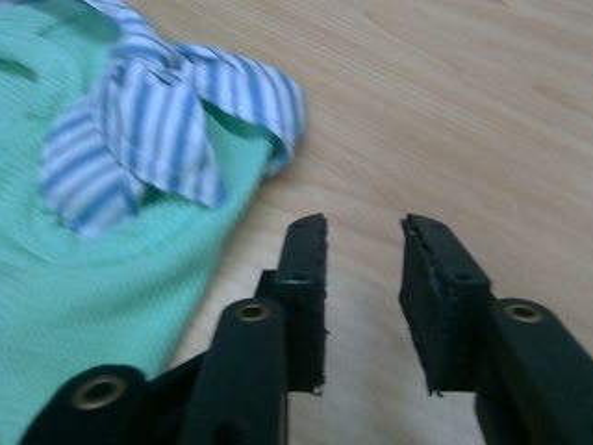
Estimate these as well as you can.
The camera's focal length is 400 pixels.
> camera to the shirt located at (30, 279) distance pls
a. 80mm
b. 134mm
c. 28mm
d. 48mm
b
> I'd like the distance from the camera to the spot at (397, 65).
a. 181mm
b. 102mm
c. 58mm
a
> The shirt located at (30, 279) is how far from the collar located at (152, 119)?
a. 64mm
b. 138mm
a
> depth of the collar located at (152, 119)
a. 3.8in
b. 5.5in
b
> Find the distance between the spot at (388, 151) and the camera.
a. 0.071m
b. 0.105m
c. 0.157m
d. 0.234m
c
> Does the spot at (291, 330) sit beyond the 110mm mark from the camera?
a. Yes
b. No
b
